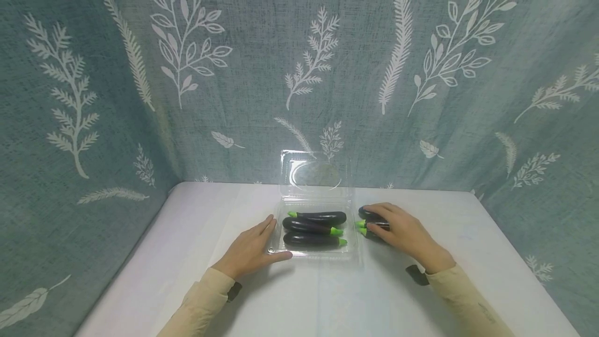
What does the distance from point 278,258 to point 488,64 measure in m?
0.71

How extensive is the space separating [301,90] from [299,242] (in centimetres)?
44.3

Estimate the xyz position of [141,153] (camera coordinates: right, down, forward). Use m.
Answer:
(-0.399, -0.040, 0.548)

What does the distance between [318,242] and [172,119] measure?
54.9 centimetres

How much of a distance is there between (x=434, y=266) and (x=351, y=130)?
1.384 ft

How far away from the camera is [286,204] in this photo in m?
0.68

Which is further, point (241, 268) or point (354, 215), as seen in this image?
point (354, 215)

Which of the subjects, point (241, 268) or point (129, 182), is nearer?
point (241, 268)

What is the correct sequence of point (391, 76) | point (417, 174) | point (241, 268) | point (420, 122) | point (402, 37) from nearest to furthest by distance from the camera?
point (241, 268)
point (402, 37)
point (391, 76)
point (420, 122)
point (417, 174)

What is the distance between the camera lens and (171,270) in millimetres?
534

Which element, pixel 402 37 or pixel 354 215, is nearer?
pixel 402 37

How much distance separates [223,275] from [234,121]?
44.5 cm

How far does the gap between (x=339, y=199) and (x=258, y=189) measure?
10.51 inches

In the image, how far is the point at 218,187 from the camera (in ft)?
2.46

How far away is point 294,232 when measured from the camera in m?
0.60

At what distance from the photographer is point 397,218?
460mm

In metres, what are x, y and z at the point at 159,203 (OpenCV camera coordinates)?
(-0.428, 0.112, 0.658)

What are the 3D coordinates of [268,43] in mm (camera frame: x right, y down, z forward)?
(-93, -331, 541)

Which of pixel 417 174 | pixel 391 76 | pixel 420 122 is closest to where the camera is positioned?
pixel 391 76

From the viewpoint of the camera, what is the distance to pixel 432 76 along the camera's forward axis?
571mm

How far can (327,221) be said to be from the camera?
623 millimetres

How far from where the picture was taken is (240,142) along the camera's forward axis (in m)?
0.70

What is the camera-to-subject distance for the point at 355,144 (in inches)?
27.25
